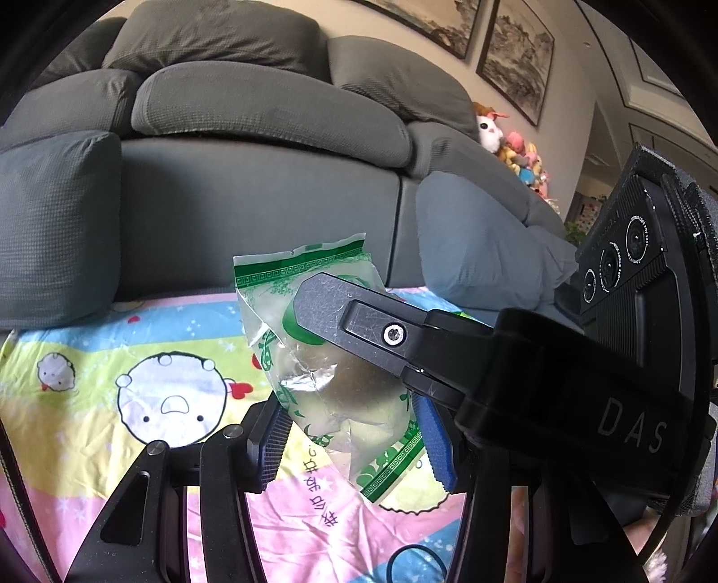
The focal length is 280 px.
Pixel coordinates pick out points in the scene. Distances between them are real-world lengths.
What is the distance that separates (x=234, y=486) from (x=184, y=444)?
229 millimetres

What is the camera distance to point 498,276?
0.671m

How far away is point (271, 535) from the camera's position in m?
0.159

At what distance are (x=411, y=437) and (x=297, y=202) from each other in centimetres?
56.3

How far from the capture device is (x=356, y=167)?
61.2cm

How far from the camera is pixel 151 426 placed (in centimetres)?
21.0

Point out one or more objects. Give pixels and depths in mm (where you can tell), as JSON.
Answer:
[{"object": "grey fabric sofa", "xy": [251, 197], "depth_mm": 518}, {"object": "bright cartoon-print cloth", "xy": [112, 354]}]

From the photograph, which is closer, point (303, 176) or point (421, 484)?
point (421, 484)

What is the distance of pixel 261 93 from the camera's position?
0.407 m

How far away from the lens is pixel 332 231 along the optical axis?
25.03 inches

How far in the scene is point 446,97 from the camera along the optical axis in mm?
645

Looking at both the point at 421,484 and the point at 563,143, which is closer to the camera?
the point at 421,484

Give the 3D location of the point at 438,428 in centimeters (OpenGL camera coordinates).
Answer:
(2.5, -3.7, -7.6)

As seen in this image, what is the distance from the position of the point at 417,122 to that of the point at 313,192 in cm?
40.0

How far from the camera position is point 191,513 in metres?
0.152

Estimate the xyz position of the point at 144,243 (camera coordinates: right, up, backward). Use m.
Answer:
(-0.418, 0.126, -0.420)

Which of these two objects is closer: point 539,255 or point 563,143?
point 539,255

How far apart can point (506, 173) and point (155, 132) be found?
1.077 metres
